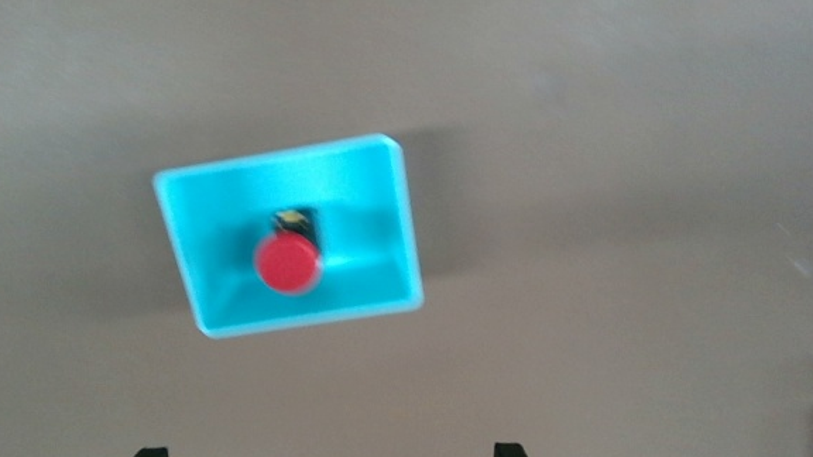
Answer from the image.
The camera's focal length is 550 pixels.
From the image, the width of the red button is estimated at 4.0 cm.
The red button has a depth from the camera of 32.3 cm.
